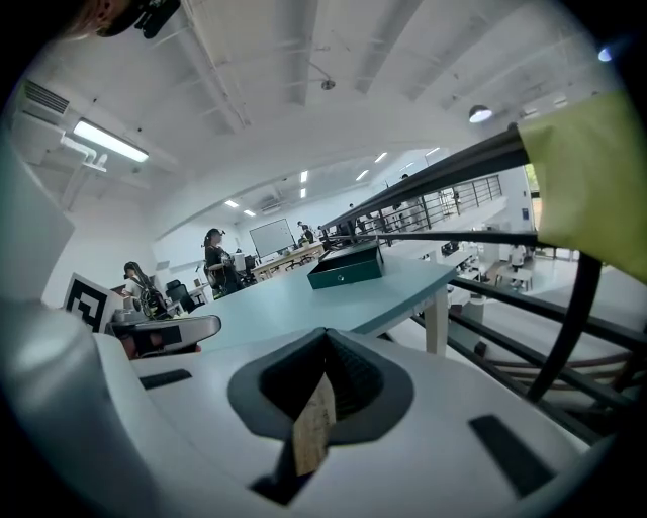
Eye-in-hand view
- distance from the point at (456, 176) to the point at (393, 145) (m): 3.49
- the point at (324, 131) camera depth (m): 2.50
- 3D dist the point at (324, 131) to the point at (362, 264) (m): 3.24
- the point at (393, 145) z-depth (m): 2.73
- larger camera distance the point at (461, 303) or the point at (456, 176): point at (461, 303)
